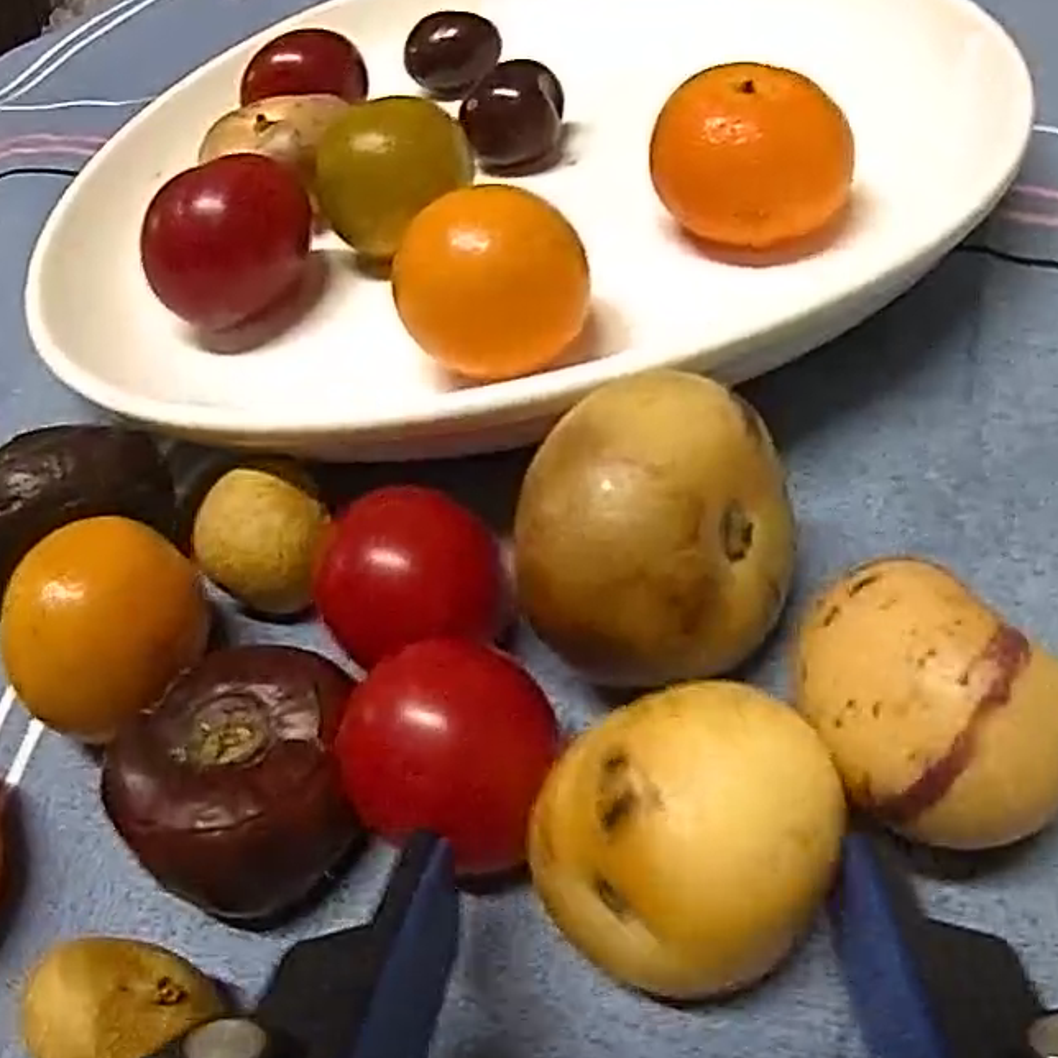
need width of the spotted yellow fruit near (x=692, y=838)
Report lengths in m. Answer in JSON. -> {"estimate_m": 0.038}
Distance of the spotted yellow fruit near (x=692, y=838) relative to the small tan fruit near (x=117, y=1011), in m? Answer in JSON. -> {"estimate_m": 0.077}
From the camera, how far is the small tan fruit near (x=117, y=1011), in m? Answer in JSON. -> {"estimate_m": 0.107}
